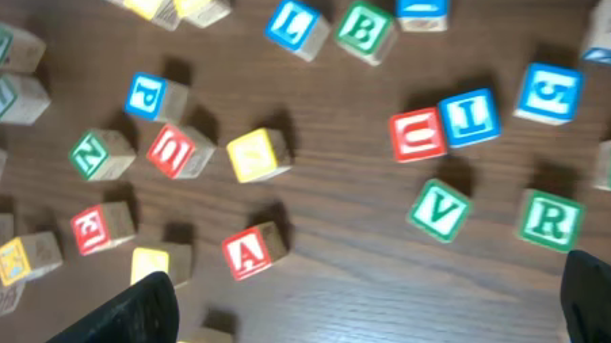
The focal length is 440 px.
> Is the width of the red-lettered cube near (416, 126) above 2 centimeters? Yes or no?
yes
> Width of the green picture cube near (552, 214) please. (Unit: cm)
3.3 centimeters
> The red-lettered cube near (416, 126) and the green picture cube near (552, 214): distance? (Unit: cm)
9.5 centimeters
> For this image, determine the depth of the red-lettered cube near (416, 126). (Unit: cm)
27.9 centimeters
